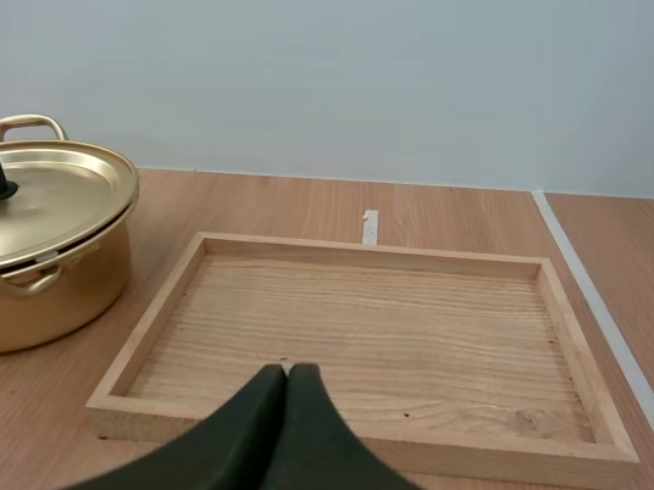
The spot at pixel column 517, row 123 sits 43.5 cm from the camera.
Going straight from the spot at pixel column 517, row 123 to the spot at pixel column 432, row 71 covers 9.5 cm.
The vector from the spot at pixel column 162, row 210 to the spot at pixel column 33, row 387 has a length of 20.0 cm.
